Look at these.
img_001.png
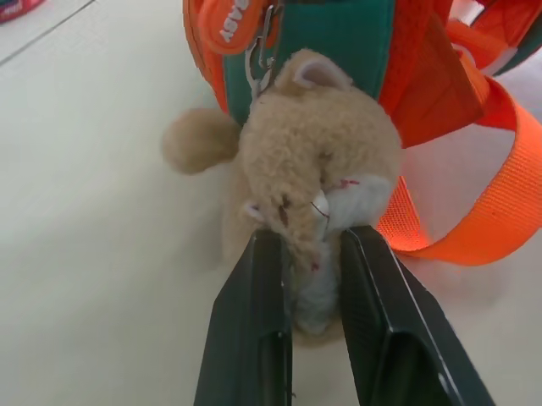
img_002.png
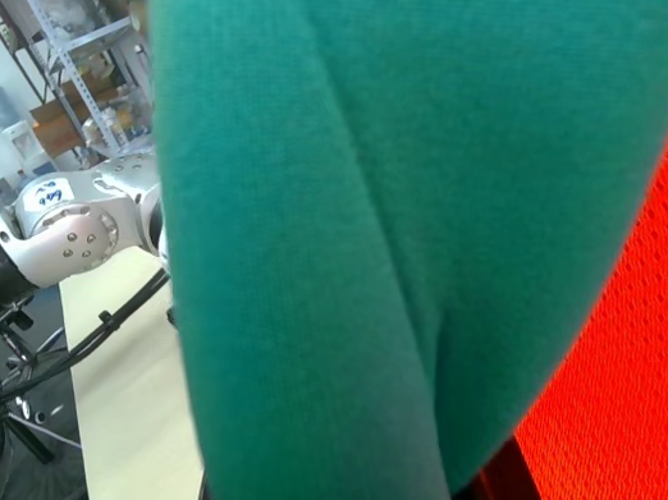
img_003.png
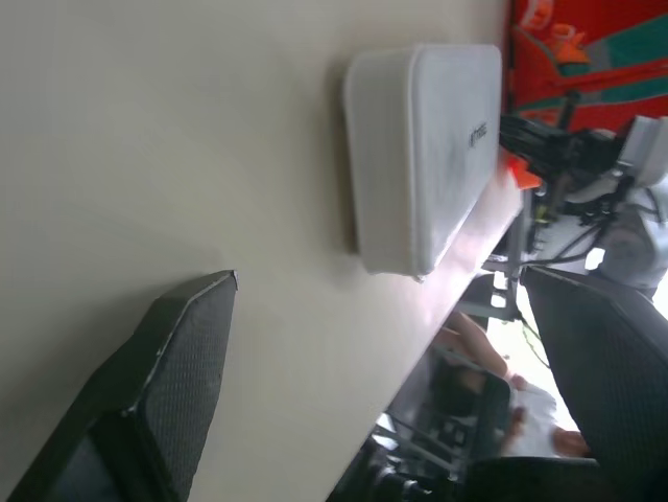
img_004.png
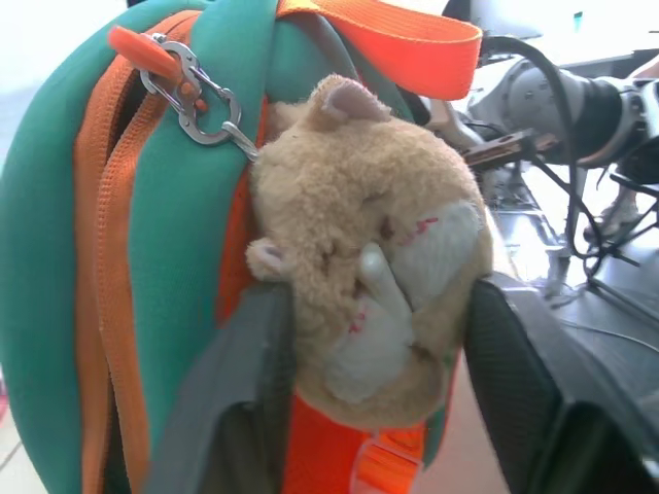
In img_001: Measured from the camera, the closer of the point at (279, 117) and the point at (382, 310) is the point at (382, 310).
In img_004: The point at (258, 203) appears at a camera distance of 96 mm.
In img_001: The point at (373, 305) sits 63 mm from the camera.
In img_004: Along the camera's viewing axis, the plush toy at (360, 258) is 88 mm out.
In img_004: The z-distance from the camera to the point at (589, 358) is 64 mm.
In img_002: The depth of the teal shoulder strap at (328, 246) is 50 mm.
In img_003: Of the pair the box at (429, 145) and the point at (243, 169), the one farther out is the box at (429, 145).
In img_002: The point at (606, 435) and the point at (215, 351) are 148 mm apart.
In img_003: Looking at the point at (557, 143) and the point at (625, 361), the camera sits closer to the point at (625, 361).
